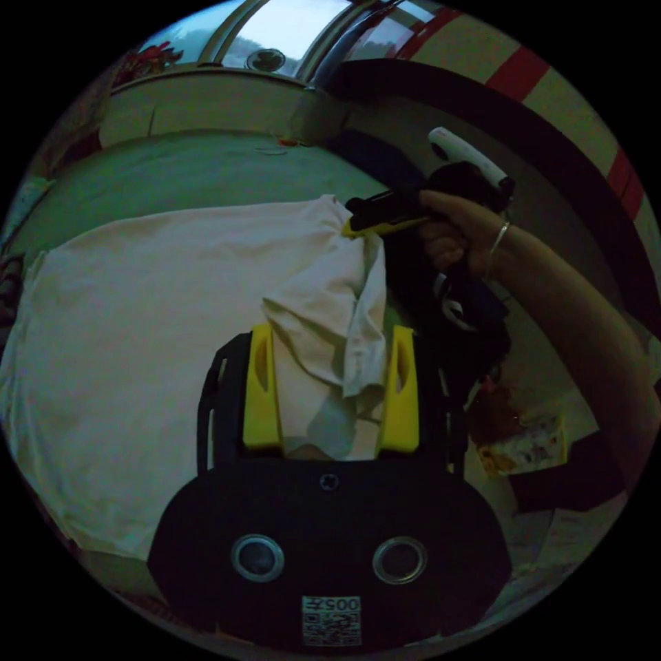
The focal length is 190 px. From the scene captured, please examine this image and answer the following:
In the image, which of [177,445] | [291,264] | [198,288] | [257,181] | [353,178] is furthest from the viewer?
[353,178]

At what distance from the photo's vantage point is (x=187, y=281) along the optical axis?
21.2 centimetres

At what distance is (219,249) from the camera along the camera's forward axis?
0.254m

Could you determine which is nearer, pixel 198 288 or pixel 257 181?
pixel 198 288

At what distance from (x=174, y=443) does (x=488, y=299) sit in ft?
2.086

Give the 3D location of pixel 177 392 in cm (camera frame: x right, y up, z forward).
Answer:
(-16.2, -5.7, 15.6)

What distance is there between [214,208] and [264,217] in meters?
0.108

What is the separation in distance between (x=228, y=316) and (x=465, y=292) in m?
0.414

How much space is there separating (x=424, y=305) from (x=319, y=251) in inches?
8.50

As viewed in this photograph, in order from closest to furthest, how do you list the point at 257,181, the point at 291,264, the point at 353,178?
the point at 291,264
the point at 257,181
the point at 353,178

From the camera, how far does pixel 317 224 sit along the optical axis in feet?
1.163

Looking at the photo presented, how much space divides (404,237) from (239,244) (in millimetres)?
312

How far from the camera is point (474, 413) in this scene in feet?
3.890

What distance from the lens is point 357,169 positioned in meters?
0.970

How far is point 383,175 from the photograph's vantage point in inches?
38.60

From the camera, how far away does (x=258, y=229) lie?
0.995 feet

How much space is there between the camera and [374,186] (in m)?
0.840

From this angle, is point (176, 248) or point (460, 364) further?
point (460, 364)

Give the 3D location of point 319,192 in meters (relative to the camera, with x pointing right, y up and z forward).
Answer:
(-0.044, 0.450, 0.502)

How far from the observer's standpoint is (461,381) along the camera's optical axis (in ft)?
1.138

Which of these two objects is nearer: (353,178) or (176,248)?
(176,248)

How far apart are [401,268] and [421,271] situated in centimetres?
4.2

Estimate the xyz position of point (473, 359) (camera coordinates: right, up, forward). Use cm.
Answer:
(31.6, -4.9, 36.9)
